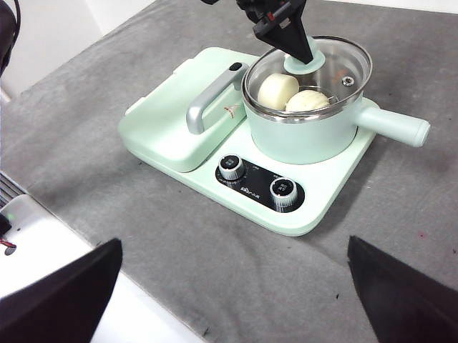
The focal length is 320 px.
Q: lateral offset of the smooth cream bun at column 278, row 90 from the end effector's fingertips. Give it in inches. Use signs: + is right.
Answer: 2.3
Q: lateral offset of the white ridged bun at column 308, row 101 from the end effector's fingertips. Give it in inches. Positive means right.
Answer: 3.7
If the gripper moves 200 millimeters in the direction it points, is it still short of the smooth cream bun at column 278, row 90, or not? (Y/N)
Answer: Y.
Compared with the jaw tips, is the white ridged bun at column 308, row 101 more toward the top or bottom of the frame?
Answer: Top.
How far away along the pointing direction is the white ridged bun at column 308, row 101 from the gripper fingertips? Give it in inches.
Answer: 12.6
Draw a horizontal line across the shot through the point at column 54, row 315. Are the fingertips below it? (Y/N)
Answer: N.
